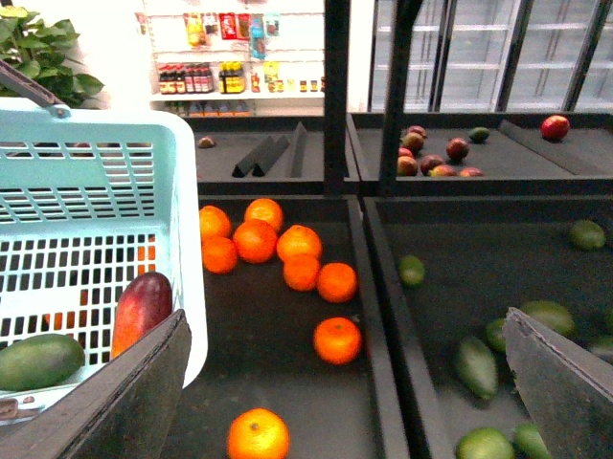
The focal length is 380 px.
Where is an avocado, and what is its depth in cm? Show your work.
Location: (473, 359)
Endpoints: (463, 382), (492, 353)
Size in pixels = √((492 − 463)² + (382 − 353)²) = 41 px
Physical size ≈ 6.3 cm
Depth = focal length × physical size / size in pixels = 380 × 6.3 / 41 = 58.4 cm
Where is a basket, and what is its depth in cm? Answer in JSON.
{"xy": [99, 193], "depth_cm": 45.7}
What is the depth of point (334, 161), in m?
0.840
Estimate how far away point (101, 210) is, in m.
0.477
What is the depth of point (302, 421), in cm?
53.8
